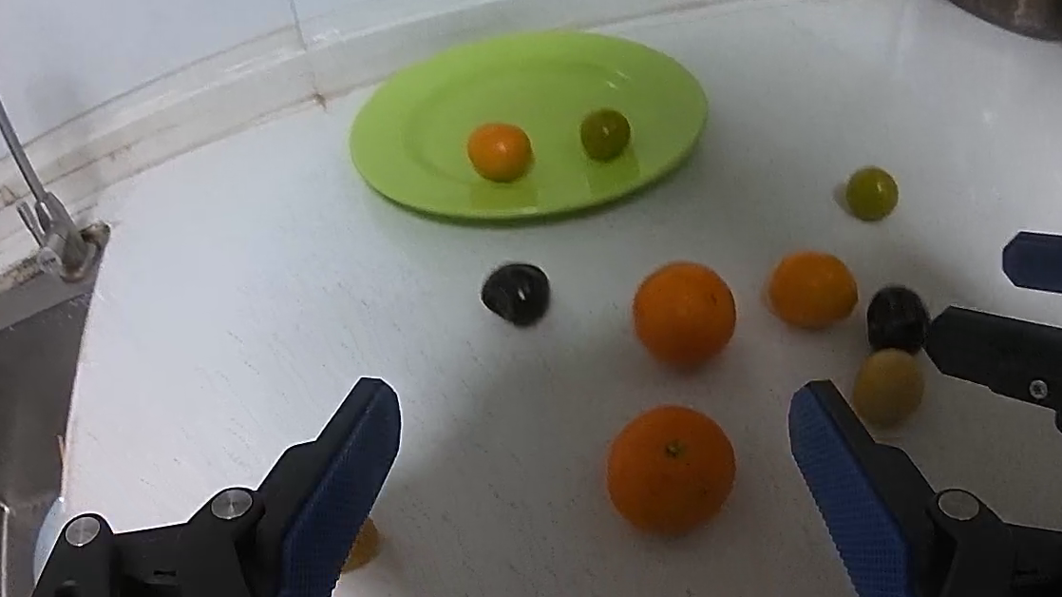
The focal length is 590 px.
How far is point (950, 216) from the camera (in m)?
0.287
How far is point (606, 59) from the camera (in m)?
0.404
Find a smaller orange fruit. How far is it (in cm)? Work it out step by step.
Pixel: (809, 291)
Edges: (812, 251), (812, 329)
Size in the image = 329 - 251 = 78 px
Actual size ≈ 3.2 cm
Depth = focal length · actual size / size in the image = 590 · 3.2 / 78 = 24.2 cm
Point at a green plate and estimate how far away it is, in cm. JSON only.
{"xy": [535, 81], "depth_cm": 40.2}
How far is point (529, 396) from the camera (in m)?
0.217
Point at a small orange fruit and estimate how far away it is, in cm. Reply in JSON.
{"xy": [673, 467], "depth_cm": 15.9}
